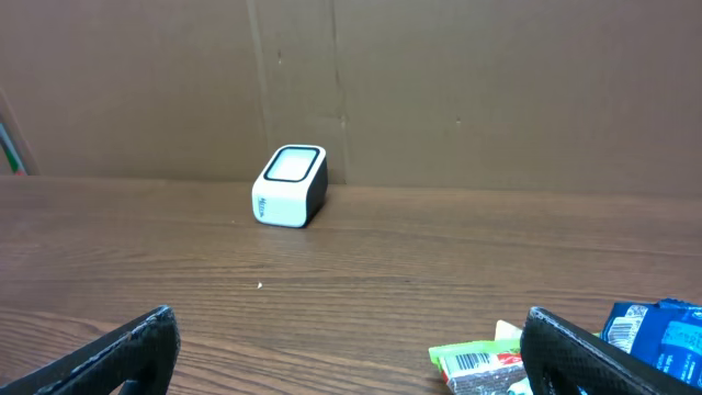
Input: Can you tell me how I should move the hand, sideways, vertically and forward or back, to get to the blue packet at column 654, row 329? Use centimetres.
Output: To touch the blue packet at column 654, row 329, the robot must shift its gripper 17.0 cm to the right, 7.8 cm down and 7.7 cm forward.
